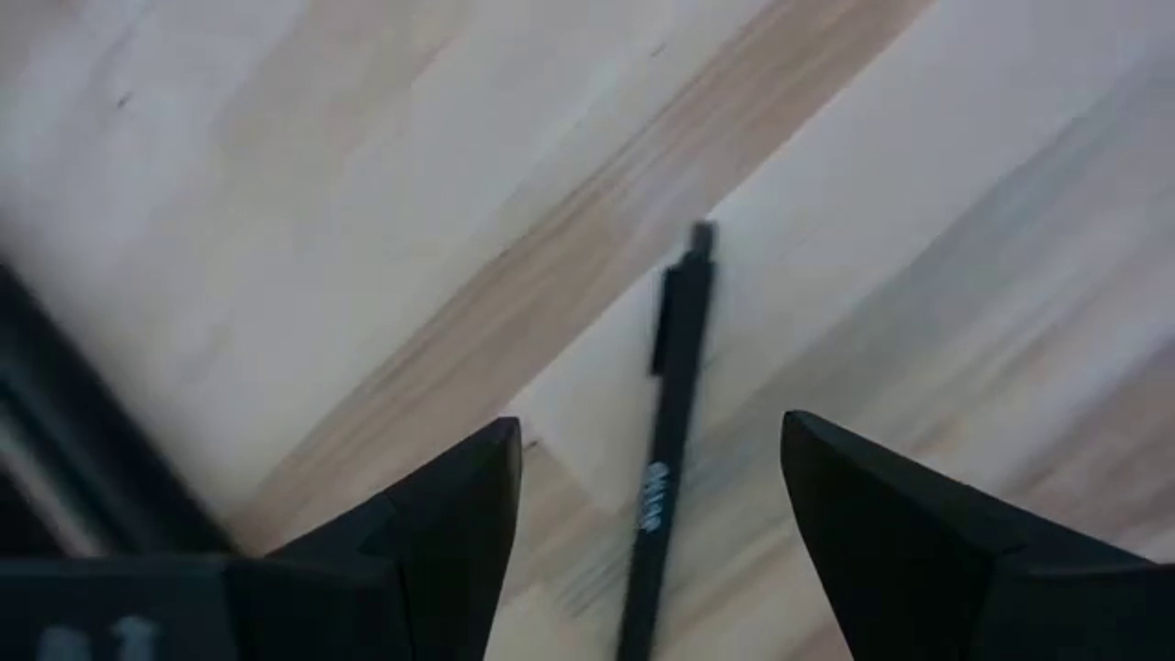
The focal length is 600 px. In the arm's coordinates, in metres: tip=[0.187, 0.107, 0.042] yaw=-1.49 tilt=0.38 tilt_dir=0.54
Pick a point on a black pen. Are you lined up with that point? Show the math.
Black pen: pixel (687, 285)
Spot straight below the gripper: (667, 404)
Offset right in the image ~ 0.006 m
Offset up in the image ~ 0.033 m
Image right, in the arm's axes = (cos(yaw), sin(yaw)) = (cos(-1.49), sin(-1.49)) = (0.081, -0.997)
Image up, in the arm's axes = (-sin(yaw), cos(yaw)) = (0.997, 0.081)
Move = offset right * image right + offset up * image up = 0.006 * (0.081, -0.997) + 0.033 * (0.997, 0.081) = (0.033, -0.003) m
Target = tip + move = (0.187, 0.107) + (0.033, -0.003) = (0.220, 0.104) m
Distance to move = sqrt(0.033**2 + (-0.003)**2) = 0.033 m
Lined up (within 0.02 m)? 0.033 >= 0.02, so no
